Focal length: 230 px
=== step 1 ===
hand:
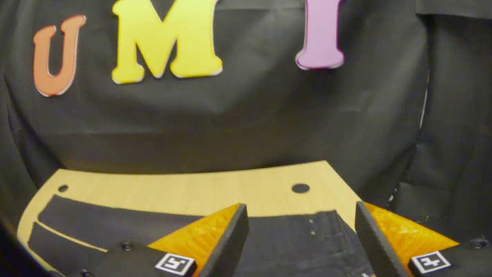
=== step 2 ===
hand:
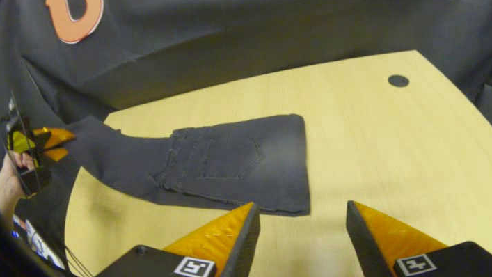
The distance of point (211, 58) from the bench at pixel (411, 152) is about 565 millimeters.
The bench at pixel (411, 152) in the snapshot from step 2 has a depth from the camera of 315 millimeters.
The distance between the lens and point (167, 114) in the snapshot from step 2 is 672 millimeters.
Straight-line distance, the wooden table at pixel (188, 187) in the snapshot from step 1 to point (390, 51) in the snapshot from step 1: 843 millimeters.
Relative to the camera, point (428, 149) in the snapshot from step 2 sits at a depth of 299 millimeters.
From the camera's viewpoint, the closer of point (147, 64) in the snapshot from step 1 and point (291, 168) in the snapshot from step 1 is point (147, 64) in the snapshot from step 1.
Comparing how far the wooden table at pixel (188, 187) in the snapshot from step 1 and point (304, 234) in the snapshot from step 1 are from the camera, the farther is the wooden table at pixel (188, 187) in the snapshot from step 1.
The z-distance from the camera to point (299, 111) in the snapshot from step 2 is 493 millimeters.
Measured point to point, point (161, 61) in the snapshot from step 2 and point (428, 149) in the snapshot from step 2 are 719 millimeters apart.
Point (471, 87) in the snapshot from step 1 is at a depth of 463 millimeters.
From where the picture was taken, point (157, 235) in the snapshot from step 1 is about 443 millimeters away.
